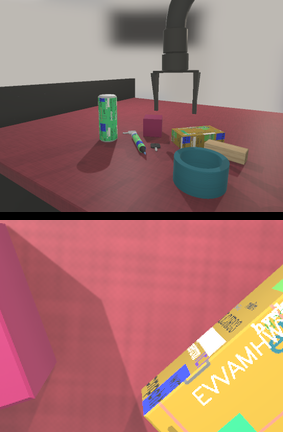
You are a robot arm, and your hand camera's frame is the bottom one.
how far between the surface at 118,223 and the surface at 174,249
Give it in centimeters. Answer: 2.4 centimeters
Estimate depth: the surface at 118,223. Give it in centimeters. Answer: 22.3 centimeters
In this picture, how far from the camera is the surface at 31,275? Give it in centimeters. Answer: 22.6 centimeters
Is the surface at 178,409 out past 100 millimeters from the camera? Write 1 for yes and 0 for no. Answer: 1
